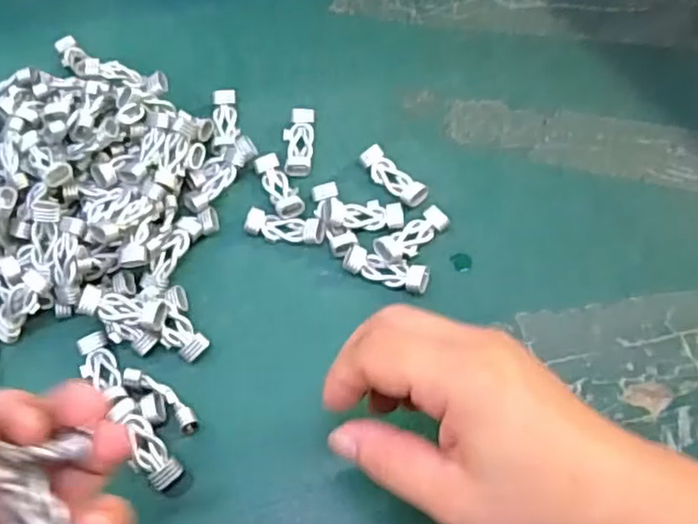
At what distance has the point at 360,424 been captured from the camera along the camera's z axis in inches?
10.57

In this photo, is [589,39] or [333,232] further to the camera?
[589,39]

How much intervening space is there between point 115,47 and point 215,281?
0.632ft

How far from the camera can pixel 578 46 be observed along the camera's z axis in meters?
0.437

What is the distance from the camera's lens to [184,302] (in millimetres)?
350

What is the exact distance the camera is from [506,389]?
23.3 centimetres

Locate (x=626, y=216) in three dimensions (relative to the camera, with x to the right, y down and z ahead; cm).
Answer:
(15.1, -2.6, 38.5)

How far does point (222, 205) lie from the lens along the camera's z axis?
0.384 m

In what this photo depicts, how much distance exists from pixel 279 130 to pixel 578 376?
21.7 cm

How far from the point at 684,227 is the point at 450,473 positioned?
0.728ft

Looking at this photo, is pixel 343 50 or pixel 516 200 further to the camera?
pixel 343 50

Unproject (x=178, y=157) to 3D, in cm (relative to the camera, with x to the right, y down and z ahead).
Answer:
(-9.9, -6.1, 37.5)

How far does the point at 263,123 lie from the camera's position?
41.1 centimetres

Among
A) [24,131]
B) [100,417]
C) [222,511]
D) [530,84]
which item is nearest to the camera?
[100,417]

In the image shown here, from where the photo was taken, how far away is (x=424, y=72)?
429mm

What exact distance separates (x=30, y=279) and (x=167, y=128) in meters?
0.111

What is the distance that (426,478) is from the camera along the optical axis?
24.7 centimetres

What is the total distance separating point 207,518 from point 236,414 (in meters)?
0.049

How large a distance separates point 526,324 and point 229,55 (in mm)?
254

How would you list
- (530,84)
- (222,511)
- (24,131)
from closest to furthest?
1. (222,511)
2. (24,131)
3. (530,84)

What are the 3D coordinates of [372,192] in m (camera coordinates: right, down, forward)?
(0.012, -0.040, 0.385)

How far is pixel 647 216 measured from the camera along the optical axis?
38.6 centimetres

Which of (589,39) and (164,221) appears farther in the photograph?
(589,39)
